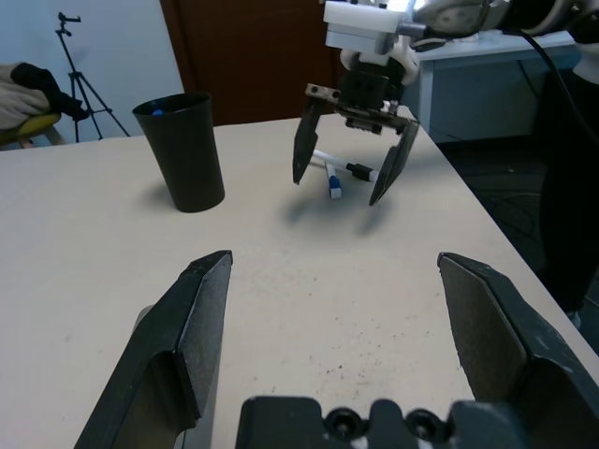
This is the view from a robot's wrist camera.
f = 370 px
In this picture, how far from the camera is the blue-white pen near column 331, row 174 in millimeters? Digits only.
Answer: 423
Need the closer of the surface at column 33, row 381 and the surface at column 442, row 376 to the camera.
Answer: surface at column 442, row 376
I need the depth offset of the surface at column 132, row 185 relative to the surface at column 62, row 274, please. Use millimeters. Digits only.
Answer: 153
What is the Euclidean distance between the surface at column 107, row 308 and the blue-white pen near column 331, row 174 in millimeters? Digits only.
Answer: 263
